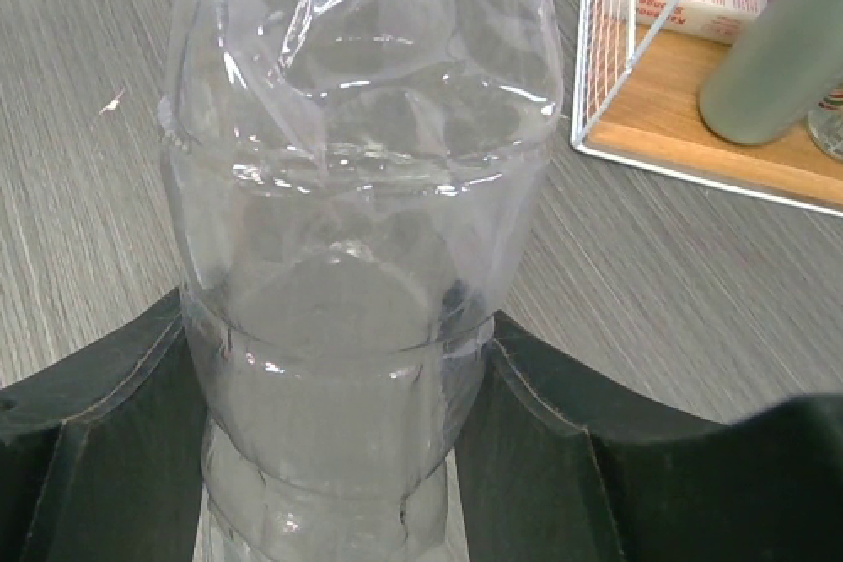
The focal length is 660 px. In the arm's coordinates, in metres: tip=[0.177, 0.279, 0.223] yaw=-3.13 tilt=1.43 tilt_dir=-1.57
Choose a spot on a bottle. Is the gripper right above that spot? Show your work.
Bottle: pixel (363, 93)
Where the gripper would land: (332, 291)
Gap right in the image ≈ -0.002 m
Gap up in the image ≈ -0.011 m (measured in the arm's xy plane; from this camera angle, the point appears above the landing spot)
Image right, in the arm's axes = (cos(yaw), sin(yaw)) = (cos(-3.13), sin(-3.13)) = (-1.000, -0.012)
Image up, in the arm's axes = (-sin(yaw), cos(yaw)) = (0.012, -1.000)
Move = gap right × image right + gap up × image up = -0.002 × (-1.000, -0.012) + (-0.011) × (0.012, -1.000) = (0.002, 0.011) m
Target = tip + move = (0.177, 0.279) + (0.002, 0.011) = (0.179, 0.290) m
Distance to move = √(0.002² + 0.011²) = 0.011 m
Lined up (within 0.02 m)? 0.011 < 0.02, so yes
